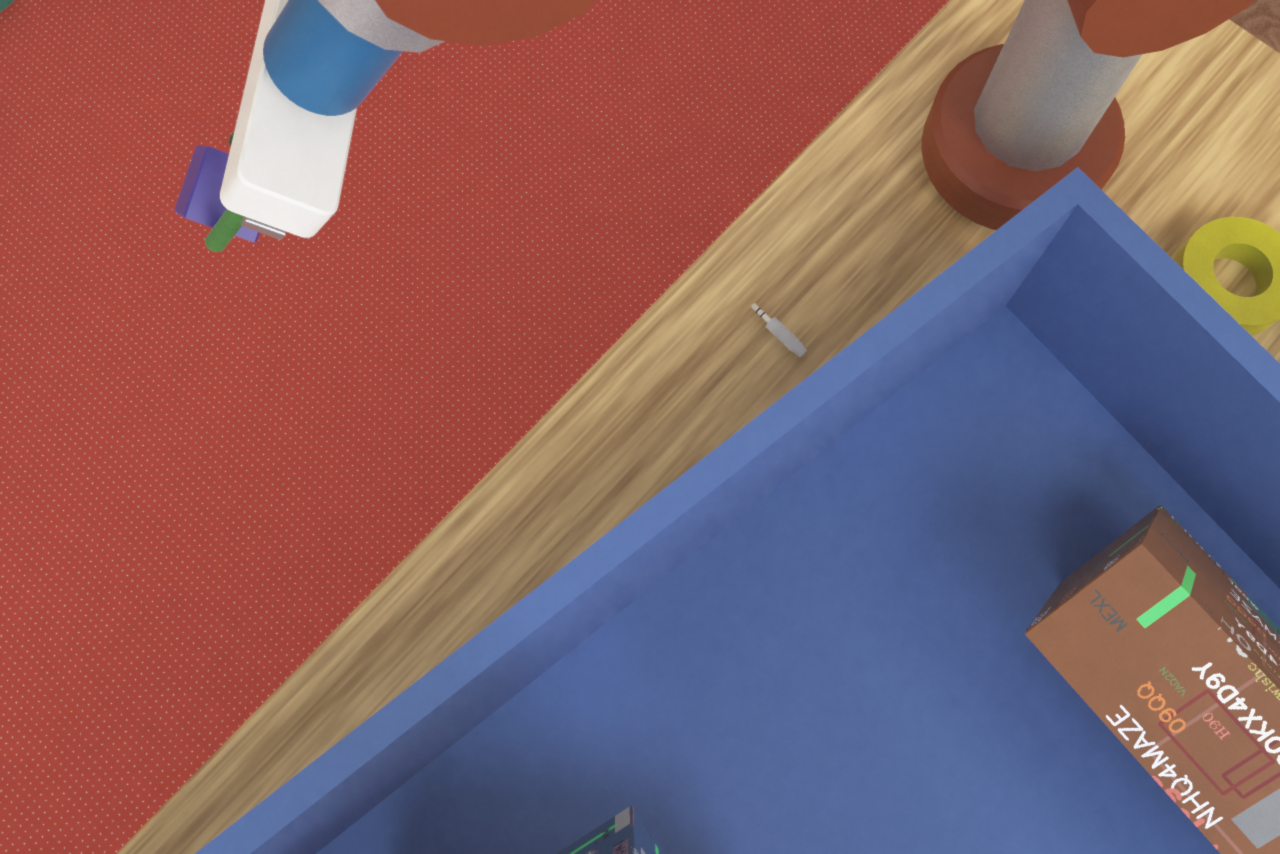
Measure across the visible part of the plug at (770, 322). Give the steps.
Physical span ≈ 3.9 cm
Edges: (752, 305), (804, 354)
Span in pixels = √((804 - 752)² + (354 - 305)²) = 71 px
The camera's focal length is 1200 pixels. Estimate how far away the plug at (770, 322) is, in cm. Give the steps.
Distance from the camera = focal length · physical span / span in pixels = 1200 · 3.9 / 71 = 65.9 cm
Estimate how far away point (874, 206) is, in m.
0.682
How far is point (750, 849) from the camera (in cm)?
57.5
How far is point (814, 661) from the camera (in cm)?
60.2
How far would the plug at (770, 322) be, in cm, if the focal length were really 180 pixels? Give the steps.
Distance from the camera = focal length · physical span / span in pixels = 180 · 3.9 / 71 = 9.9 cm
